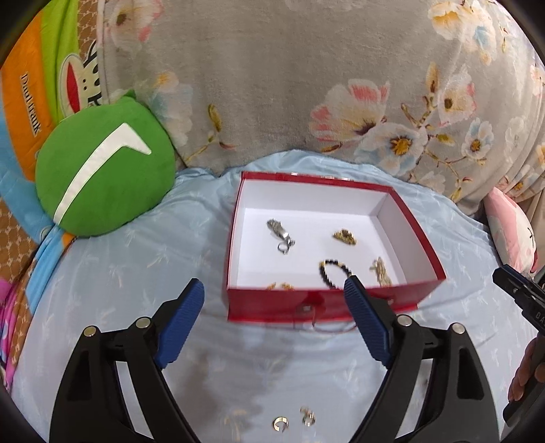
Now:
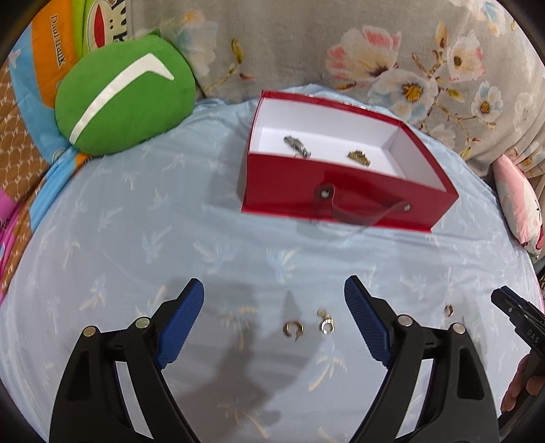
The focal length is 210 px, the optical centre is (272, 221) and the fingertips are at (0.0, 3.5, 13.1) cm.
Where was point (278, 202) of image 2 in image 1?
[262, 310]
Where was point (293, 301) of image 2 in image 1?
[278, 402]
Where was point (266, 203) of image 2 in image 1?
[250, 311]
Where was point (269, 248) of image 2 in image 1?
[255, 359]
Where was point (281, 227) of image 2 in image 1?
[266, 338]
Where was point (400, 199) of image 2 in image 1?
[383, 298]
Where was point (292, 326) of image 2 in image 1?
[278, 422]
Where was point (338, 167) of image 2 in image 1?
[319, 289]
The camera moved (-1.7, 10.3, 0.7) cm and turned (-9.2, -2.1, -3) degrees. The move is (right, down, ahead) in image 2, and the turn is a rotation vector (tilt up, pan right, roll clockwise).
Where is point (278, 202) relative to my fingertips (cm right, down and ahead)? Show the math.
Same point in image 1: (262, 310)
Lens distortion: too large to triangulate
Depth ≈ 26.6 cm
Right of the camera = (x - centre x) × depth / focal length = (278 - 272) × 26.6 / 210 = 0.8 cm
Down from the camera = (y - centre y) × depth / focal length = (202 - 221) × 26.6 / 210 = -2.4 cm
From the fingertips = (right, down, depth) - fingertips = (0.8, -2.4, 26.6) - (0.0, 3.5, 13.1) = (0.8, -5.9, 13.5) cm
Between the fingers? no
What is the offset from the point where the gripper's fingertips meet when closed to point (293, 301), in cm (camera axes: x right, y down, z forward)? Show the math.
Same point in image 1: (278, 402)
Lens distortion: too large to triangulate
Depth ≈ 20.6 cm
Right of the camera ≈ 2.1 cm
Down from the camera ≈ 8.3 cm
From the fingertips = (right, down, depth) - fingertips = (2.1, 8.3, 20.6) - (0.0, 3.5, 13.1) = (2.1, 4.8, 7.5) cm
Between the fingers? no
